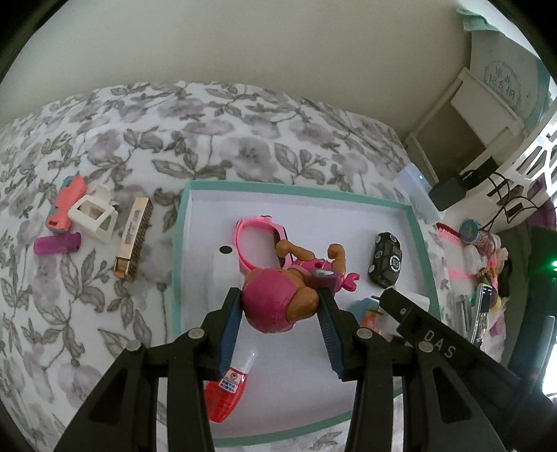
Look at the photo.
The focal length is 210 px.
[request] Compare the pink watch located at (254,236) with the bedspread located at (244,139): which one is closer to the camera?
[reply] The pink watch, by the look of it.
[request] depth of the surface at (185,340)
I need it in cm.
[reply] The depth is 7.3 cm.
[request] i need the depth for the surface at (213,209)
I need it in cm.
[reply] About 20.9 cm from the camera.
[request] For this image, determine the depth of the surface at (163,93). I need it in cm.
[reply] Estimated at 26.9 cm.
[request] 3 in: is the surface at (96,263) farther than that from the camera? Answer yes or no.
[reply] Yes.
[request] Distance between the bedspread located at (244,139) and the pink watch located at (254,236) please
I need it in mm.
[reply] The distance is about 138 mm.
